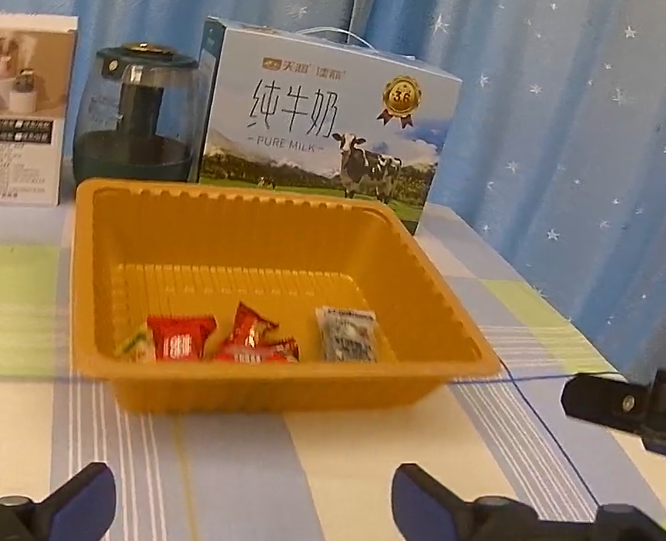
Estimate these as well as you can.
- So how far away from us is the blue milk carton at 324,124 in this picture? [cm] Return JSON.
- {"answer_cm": 59.8}
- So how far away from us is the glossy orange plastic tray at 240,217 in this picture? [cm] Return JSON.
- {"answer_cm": 47.0}
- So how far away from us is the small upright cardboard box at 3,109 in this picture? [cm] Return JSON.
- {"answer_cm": 46.6}
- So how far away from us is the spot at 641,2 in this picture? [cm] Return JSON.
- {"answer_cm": 74.8}
